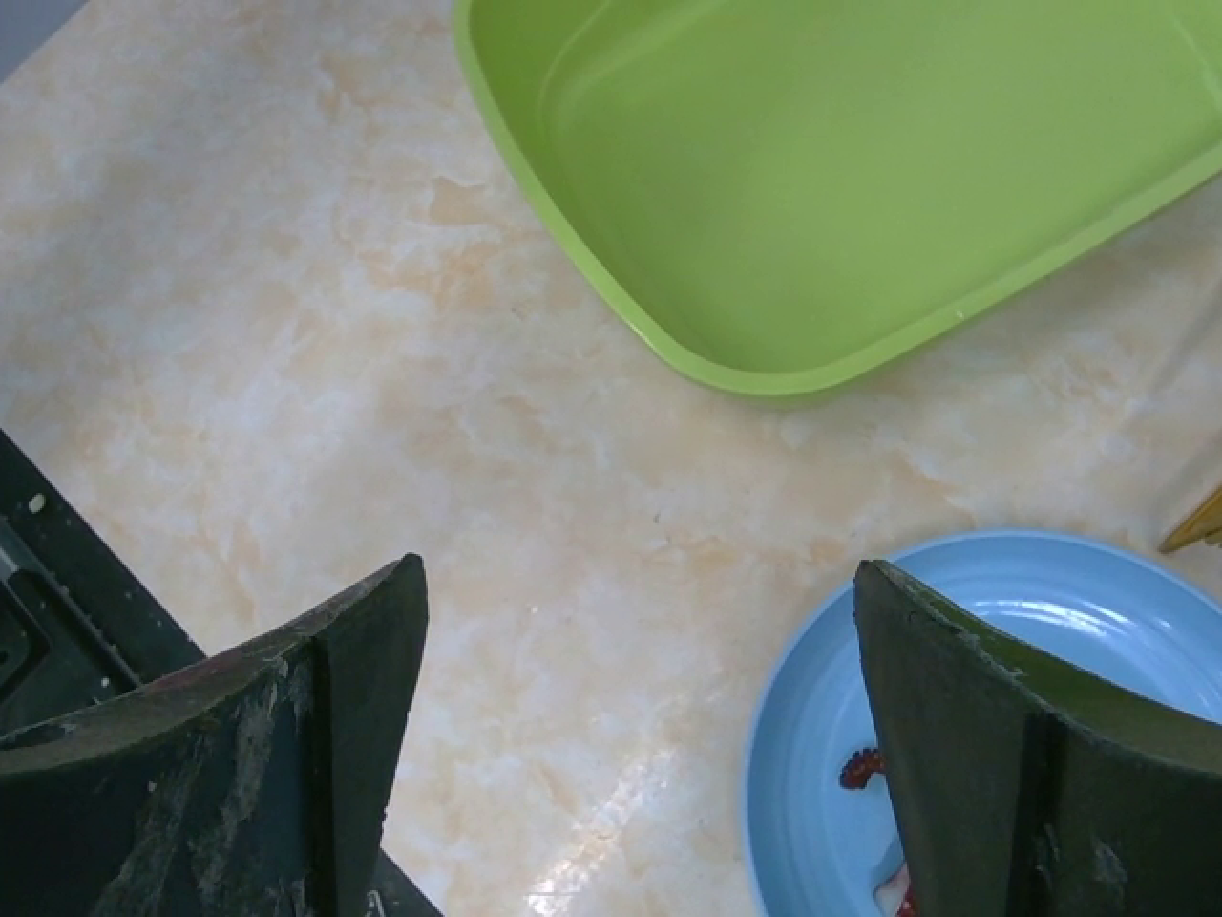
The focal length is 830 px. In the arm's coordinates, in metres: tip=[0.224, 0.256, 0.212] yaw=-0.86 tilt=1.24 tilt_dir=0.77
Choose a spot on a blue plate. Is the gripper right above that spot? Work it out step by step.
Blue plate: pixel (1062, 591)
Where the gripper would land: (726, 692)
Offset right in the picture ≈ 0.130 m
Offset up in the picture ≈ 0.033 m
Picture right, in the arm's axes = (cos(yaw), sin(yaw)) = (cos(-0.86), sin(-0.86)) = (0.652, -0.758)
Picture up, in the arm's axes = (-sin(yaw), cos(yaw)) = (0.758, 0.652)
Move = offset right × picture right + offset up × picture up = 0.130 × (0.652, -0.758) + 0.033 × (0.758, 0.652) = (0.110, -0.077) m
Goal = tip + move = (0.224, 0.256) + (0.110, -0.077) = (0.334, 0.179) m
Distance to move = √(0.110² + (-0.077)²) = 0.134 m
Lined up (within 0.02 m)? 0.134 ≥ 0.02, so no
